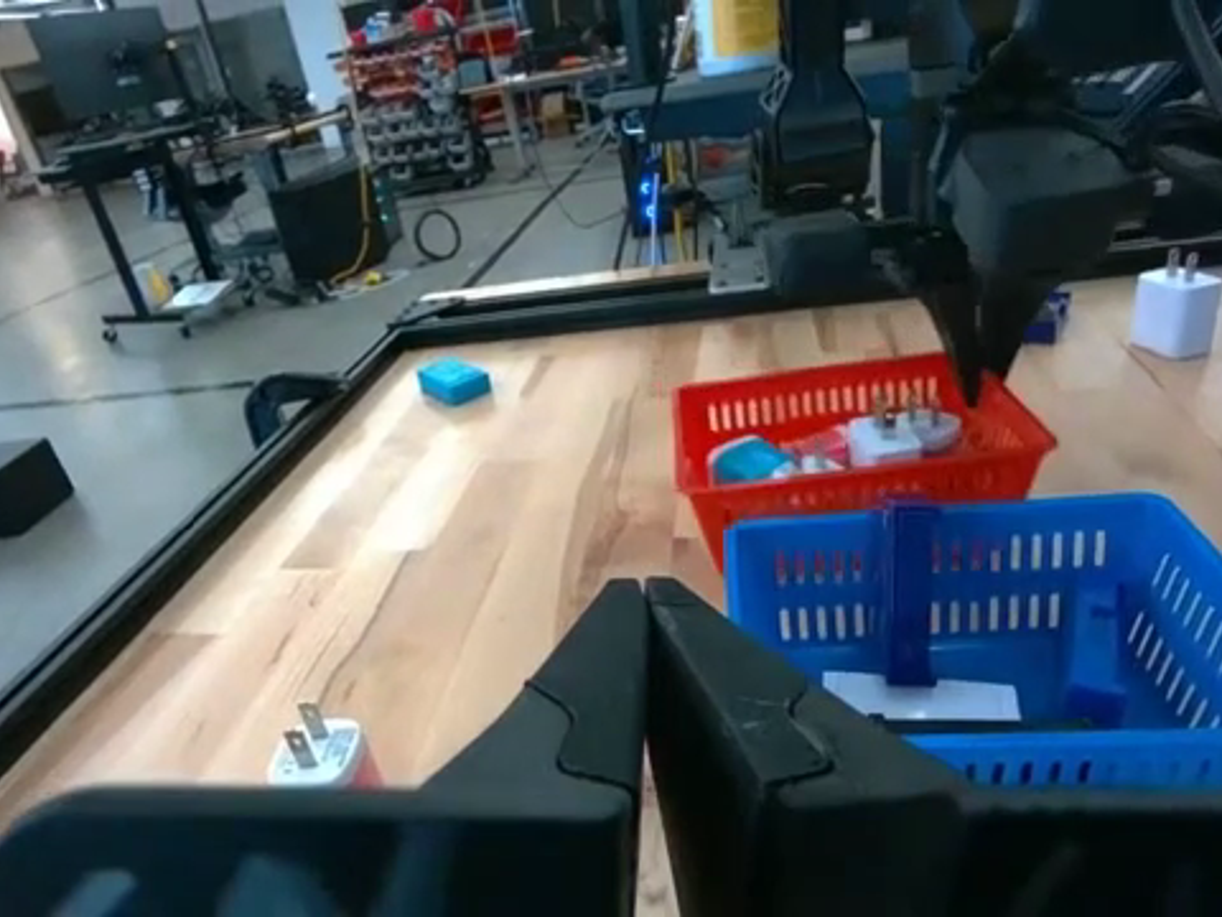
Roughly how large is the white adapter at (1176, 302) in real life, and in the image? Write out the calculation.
Real size ~ 5.7 cm
Edges: (1166, 357), (1185, 262)
Apparent size = sqrt((1185 - 1166)**2 + (357 - 262)**2) = 97 px
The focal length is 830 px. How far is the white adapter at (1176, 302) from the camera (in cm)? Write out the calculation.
Depth = focal length * real size / apparent size = 830 * 5.7 / 97 = 48.8 cm
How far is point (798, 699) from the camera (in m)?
0.071
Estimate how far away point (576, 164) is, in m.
5.325
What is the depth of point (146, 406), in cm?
322.1
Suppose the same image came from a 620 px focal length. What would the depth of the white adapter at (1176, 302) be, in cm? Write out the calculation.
Depth = focal length * real size / apparent size = 620 * 5.7 / 97 = 36.4 cm
